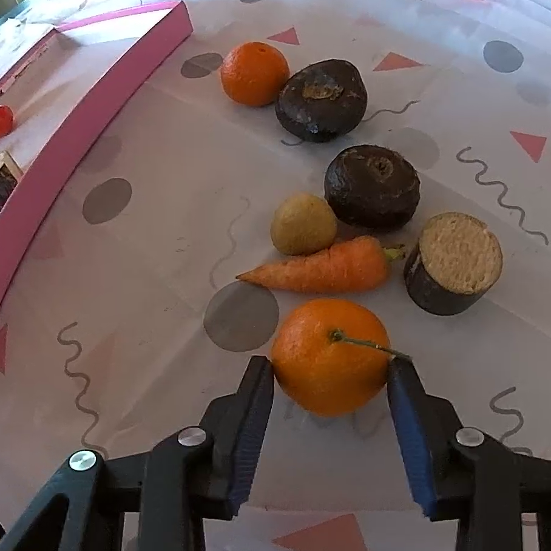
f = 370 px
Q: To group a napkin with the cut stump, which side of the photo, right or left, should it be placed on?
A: Right
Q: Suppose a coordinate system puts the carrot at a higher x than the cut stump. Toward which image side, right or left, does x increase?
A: Left
